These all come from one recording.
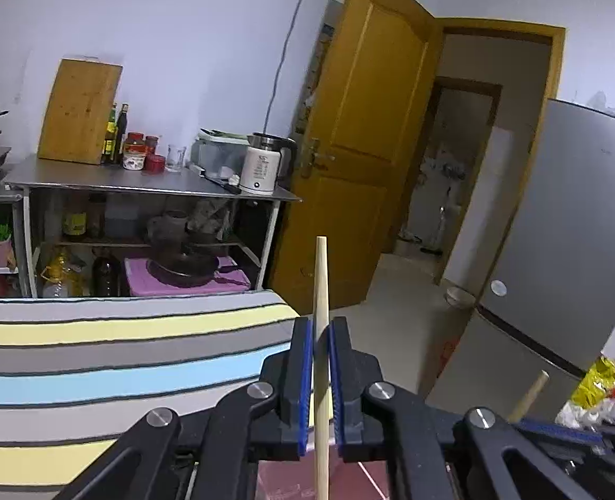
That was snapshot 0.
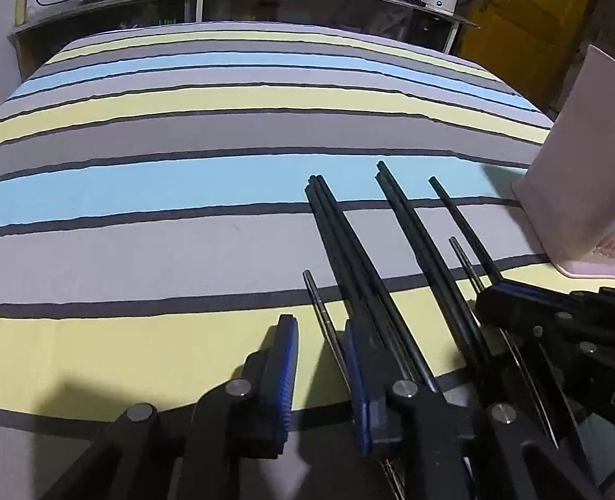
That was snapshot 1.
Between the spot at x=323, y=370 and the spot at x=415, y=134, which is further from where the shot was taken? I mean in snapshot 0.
The spot at x=415, y=134 is the farther one.
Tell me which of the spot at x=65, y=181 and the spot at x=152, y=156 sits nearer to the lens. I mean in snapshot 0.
The spot at x=65, y=181 is closer to the camera.
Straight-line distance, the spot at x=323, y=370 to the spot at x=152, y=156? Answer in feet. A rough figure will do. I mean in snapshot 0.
Best guess: 5 ft.
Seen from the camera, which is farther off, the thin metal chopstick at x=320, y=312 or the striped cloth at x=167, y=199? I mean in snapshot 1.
the striped cloth
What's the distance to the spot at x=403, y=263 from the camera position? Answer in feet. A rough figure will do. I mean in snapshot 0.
The spot at x=403, y=263 sits about 11 ft away.
